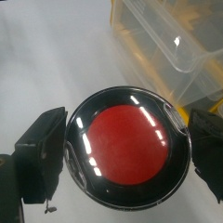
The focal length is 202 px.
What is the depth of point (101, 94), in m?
0.091
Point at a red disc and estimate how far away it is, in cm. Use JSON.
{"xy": [126, 144], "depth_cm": 8.2}
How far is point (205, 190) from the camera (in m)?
0.270
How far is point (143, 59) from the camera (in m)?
0.344
